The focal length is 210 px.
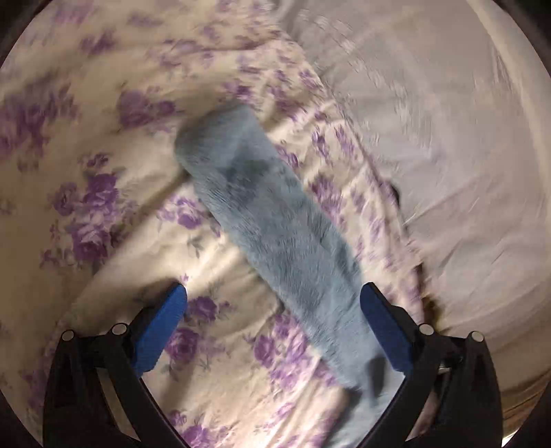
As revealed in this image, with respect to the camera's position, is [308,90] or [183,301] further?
[308,90]

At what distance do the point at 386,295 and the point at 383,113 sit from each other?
1.413ft

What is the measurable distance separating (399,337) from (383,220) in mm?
402

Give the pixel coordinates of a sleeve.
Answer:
(276, 227)

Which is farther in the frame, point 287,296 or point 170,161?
point 287,296

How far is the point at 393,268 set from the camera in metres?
0.395

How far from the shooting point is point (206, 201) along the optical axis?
125mm

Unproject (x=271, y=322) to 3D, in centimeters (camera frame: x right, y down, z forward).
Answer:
(-0.1, 6.3, 13.1)

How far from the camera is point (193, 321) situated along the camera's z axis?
0.099 meters

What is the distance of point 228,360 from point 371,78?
595 millimetres

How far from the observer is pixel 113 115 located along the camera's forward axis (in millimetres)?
89

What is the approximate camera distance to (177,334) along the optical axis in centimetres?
9.0

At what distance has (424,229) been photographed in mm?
508

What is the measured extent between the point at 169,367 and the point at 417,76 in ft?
2.121

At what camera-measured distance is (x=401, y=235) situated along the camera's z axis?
44.2cm

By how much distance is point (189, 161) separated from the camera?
119 millimetres

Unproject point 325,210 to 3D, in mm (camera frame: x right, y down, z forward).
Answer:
(59, -19, 231)

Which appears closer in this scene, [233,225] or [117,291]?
[117,291]
